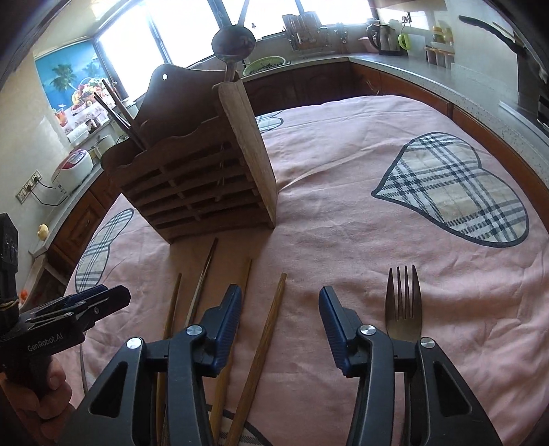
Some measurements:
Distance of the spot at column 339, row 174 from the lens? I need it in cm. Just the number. 22.7
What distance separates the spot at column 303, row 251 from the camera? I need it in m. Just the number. 0.177
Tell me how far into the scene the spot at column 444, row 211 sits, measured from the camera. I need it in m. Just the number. 0.154
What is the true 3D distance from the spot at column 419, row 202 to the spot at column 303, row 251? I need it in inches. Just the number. 4.9
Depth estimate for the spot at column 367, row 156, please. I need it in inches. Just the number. 9.3
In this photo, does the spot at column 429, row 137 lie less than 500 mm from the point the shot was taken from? yes
